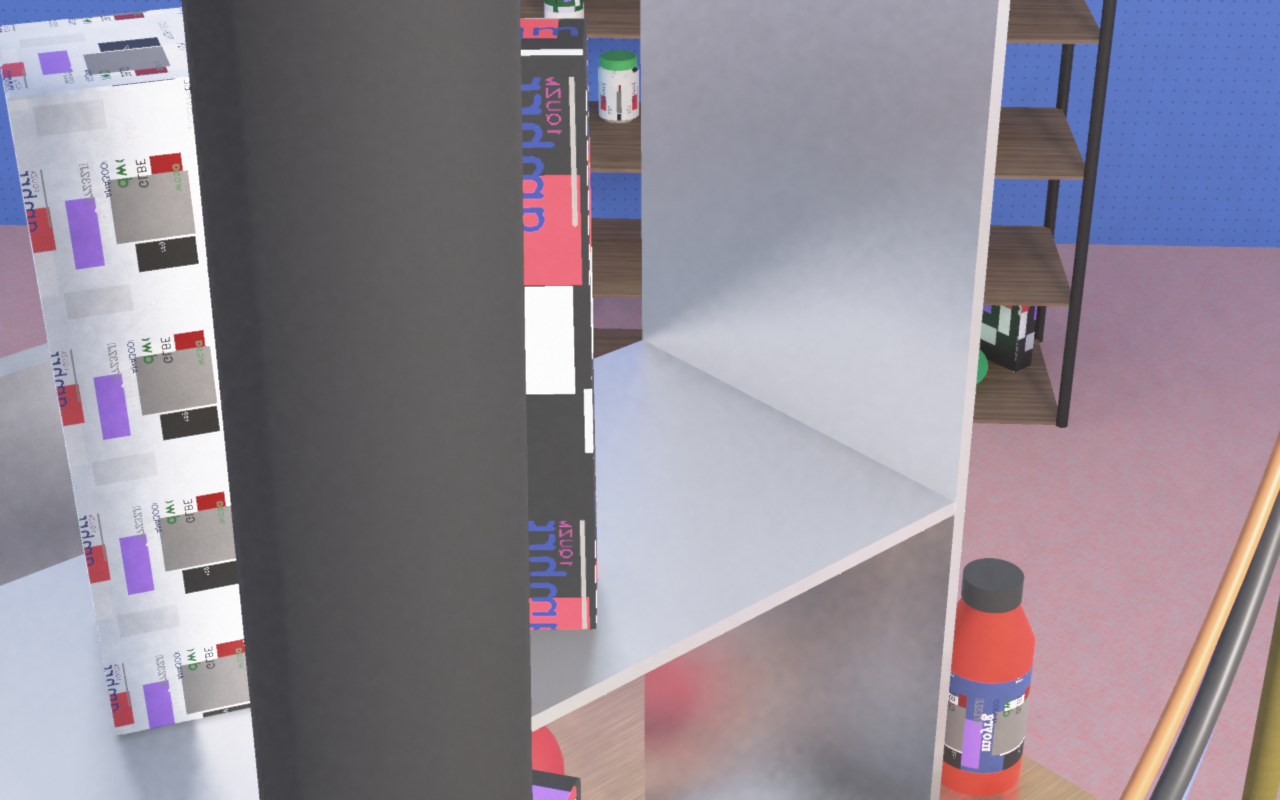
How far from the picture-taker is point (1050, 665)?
7.442ft

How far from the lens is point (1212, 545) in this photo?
2.500m

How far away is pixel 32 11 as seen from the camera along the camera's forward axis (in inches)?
129.38

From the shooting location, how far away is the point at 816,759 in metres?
0.819

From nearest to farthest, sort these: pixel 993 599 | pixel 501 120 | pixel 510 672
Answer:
pixel 501 120 < pixel 510 672 < pixel 993 599

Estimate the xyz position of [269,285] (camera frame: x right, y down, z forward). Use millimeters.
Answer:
(-72, -22, 366)

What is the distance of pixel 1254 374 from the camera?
2931 mm

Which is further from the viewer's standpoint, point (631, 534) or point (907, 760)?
point (907, 760)

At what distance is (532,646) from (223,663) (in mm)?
101

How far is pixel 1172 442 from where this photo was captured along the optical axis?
2.744 metres

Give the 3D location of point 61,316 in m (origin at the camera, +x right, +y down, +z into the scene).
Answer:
(-0.158, -0.023, 0.514)

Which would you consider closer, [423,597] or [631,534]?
[423,597]

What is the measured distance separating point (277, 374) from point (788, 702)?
0.487 meters

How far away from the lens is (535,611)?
62.5 cm

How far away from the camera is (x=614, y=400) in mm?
772

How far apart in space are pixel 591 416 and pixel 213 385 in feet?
0.390

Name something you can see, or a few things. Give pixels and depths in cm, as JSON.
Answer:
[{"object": "bottle", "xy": [988, 681], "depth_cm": 93.6}]

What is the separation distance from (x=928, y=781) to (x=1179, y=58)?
105.26 inches
